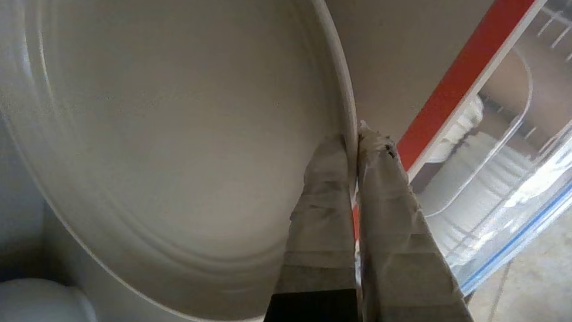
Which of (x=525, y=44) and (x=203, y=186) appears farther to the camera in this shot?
(x=525, y=44)

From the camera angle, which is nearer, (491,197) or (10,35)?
(10,35)

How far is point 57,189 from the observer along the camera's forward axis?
201 mm

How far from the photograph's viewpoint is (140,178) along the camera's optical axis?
0.206m

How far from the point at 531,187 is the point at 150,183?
0.925 ft

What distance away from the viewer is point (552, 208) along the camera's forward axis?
278mm

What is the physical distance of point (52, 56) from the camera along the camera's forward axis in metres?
0.191

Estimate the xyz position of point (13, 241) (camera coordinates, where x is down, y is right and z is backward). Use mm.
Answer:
(77, -259, -380)

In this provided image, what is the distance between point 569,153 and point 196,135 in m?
0.269

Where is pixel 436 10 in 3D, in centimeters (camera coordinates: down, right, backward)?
(-4.5, 4.5, -10.7)

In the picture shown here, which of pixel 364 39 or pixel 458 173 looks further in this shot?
pixel 458 173

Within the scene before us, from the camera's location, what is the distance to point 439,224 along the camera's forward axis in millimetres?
347

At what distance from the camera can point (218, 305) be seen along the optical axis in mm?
176

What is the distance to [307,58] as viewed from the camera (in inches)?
5.38

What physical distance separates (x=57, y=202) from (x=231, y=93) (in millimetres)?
109

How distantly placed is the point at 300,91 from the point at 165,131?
0.085 m

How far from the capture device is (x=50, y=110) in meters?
0.199
